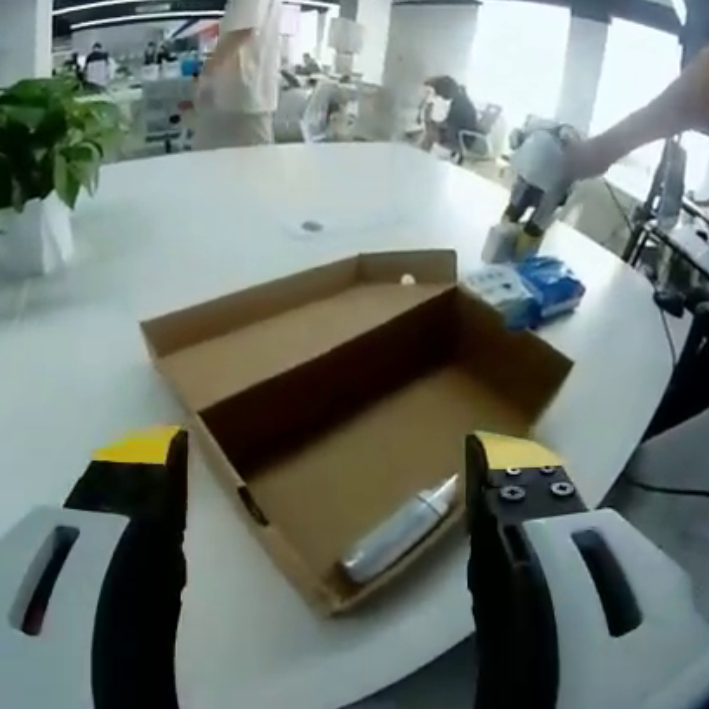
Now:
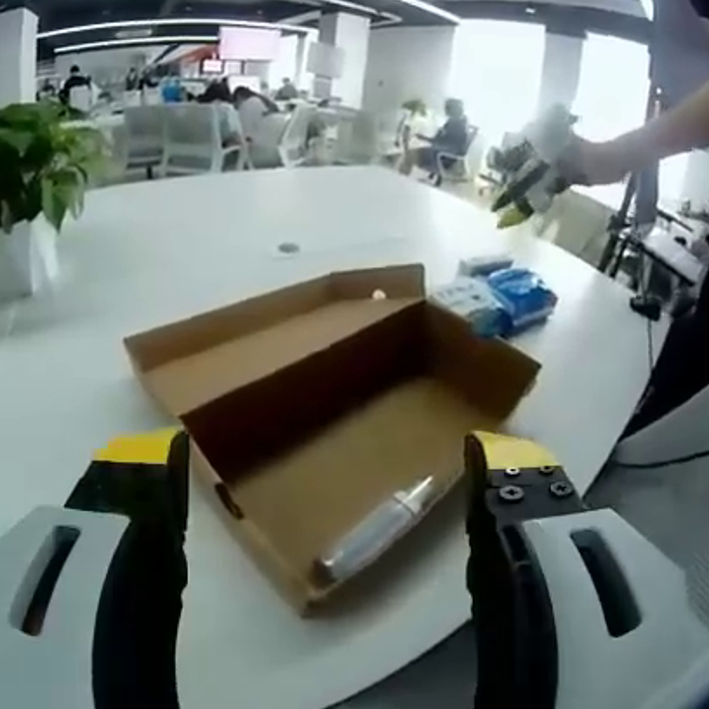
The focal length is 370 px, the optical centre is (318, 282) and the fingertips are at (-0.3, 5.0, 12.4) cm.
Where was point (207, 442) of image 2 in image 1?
[225, 435]
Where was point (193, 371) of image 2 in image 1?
[213, 356]
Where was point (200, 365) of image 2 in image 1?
[220, 351]
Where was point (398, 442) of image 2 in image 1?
[425, 437]
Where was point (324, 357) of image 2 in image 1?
[352, 345]
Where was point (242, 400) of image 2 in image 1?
[263, 389]
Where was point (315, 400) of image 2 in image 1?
[340, 391]
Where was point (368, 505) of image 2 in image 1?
[393, 504]
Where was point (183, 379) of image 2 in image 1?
[201, 366]
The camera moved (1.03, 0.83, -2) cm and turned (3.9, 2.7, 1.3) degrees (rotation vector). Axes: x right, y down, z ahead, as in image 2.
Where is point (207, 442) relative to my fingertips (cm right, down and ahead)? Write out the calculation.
In image 1: (225, 435)
Lens distortion: too large to triangulate
Depth by eye ≈ 25.6 cm
Right of the camera ≈ -8.5 cm
Down from the camera ≈ 12.3 cm
Offset = (right, down, depth) - fingertips = (-8.5, 12.3, 25.6) - (-0.3, 5.0, 12.4) = (-8.2, 7.3, 13.2) cm
Would the fingertips close on that exact spot? no
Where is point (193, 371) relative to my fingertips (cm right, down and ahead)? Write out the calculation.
In image 1: (213, 356)
Lens distortion: too large to triangulate
Depth by eye ≈ 34.5 cm
Right of the camera ≈ -12.4 cm
Down from the camera ≈ 8.8 cm
Offset = (right, down, depth) - fingertips = (-12.4, 8.8, 34.5) - (-0.3, 5.0, 12.4) = (-12.1, 3.8, 22.1) cm
Would the fingertips close on that exact spot? no
